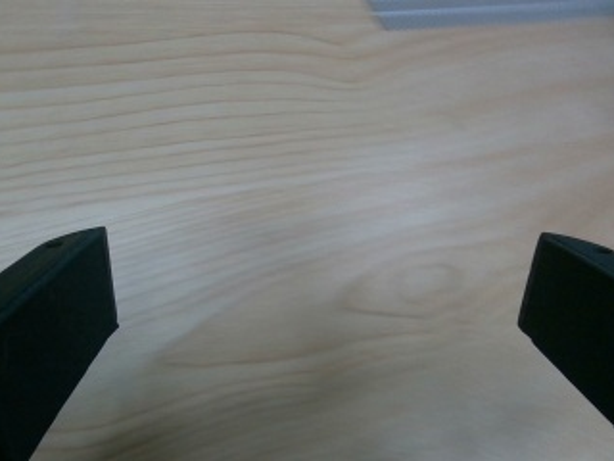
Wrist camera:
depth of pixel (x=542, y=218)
The image puts pixel (x=542, y=218) at a depth of 0.17 m.
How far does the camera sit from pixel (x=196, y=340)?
The z-distance from the camera to pixel (x=196, y=340) is 0.12 m.
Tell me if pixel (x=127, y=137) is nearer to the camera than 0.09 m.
No
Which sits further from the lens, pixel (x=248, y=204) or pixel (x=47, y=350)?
Comparing pixel (x=47, y=350) with pixel (x=248, y=204), the object at greater depth is pixel (x=248, y=204).
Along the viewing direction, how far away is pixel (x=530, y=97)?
From the lens, pixel (x=530, y=97) is about 0.21 m away.
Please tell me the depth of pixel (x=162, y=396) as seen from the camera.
Seen from the camera, pixel (x=162, y=396) lies at a depth of 0.11 m.
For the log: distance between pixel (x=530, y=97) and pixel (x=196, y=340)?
Going straight from pixel (x=530, y=97) to pixel (x=196, y=340) covers 0.19 m.
